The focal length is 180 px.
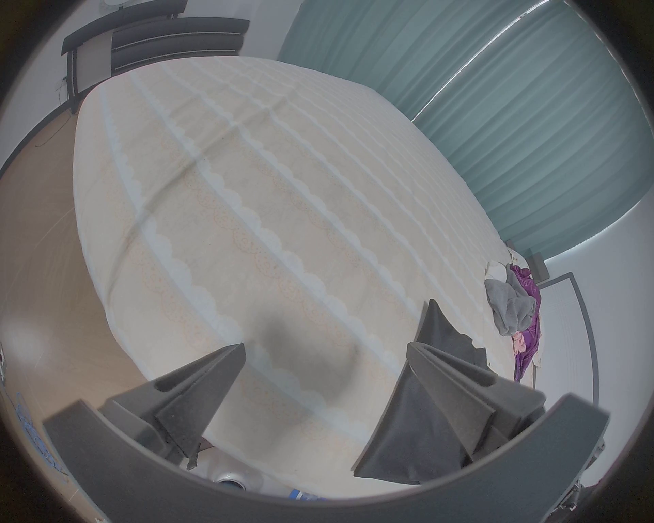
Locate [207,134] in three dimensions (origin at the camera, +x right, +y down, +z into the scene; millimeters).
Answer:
(-147, -158, 163)

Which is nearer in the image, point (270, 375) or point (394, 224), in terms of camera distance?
point (270, 375)

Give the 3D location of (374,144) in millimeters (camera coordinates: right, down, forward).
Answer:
(112, -273, 357)

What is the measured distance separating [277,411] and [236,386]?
0.117ft

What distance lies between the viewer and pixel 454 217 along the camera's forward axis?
0.436 meters

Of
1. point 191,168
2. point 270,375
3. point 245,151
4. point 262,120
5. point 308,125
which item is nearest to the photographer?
point 270,375

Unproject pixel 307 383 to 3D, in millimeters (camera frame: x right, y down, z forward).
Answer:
(-15, 96, 122)

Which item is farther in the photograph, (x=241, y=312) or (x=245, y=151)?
(x=245, y=151)

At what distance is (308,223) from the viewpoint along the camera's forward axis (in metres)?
0.183

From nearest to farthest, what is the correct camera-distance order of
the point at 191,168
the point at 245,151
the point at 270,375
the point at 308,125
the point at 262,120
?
the point at 270,375 → the point at 191,168 → the point at 245,151 → the point at 262,120 → the point at 308,125

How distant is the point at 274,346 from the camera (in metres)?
0.123

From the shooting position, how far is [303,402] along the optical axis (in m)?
0.114

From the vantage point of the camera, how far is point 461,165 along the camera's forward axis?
106.4 centimetres

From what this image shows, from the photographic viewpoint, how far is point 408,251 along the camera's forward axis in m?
0.248

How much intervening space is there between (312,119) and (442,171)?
0.642m

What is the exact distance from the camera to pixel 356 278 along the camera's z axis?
0.606ft

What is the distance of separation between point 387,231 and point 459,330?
21.4 cm

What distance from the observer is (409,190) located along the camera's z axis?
0.339 metres

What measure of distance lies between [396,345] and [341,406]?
0.088 meters

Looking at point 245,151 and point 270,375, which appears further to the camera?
point 245,151

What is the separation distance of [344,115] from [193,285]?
0.475 meters

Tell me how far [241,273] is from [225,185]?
0.308 feet

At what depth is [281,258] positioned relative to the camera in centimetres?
15.4
